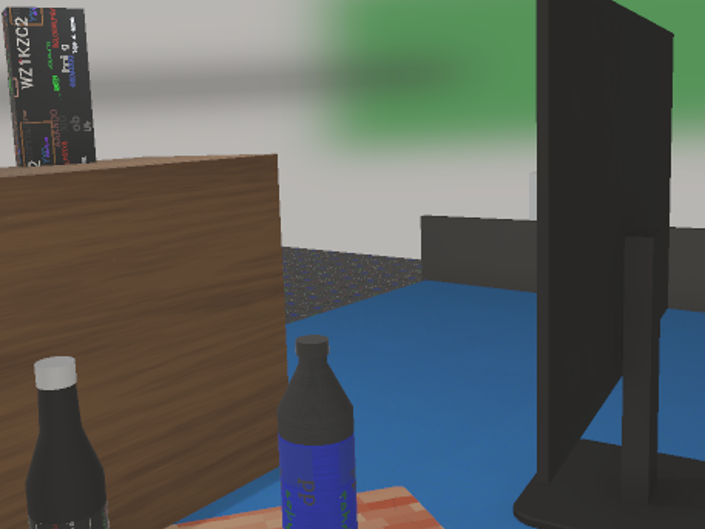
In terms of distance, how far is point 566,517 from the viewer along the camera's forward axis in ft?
2.547

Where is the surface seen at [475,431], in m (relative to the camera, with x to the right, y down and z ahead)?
(0.156, 0.215, 1.012)

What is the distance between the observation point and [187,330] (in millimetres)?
770

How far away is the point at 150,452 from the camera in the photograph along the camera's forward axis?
744 mm

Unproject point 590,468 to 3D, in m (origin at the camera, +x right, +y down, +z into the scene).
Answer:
(0.260, 0.225, 0.883)

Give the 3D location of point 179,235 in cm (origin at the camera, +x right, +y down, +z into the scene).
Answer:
(-17.6, -3.0, 75.1)

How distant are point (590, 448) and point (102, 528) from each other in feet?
1.943

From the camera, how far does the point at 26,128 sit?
816 millimetres

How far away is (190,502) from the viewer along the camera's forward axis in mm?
794

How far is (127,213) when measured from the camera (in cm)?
69.5

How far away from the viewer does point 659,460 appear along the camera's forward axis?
902 mm

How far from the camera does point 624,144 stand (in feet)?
2.459

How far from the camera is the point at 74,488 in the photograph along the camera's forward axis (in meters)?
0.551
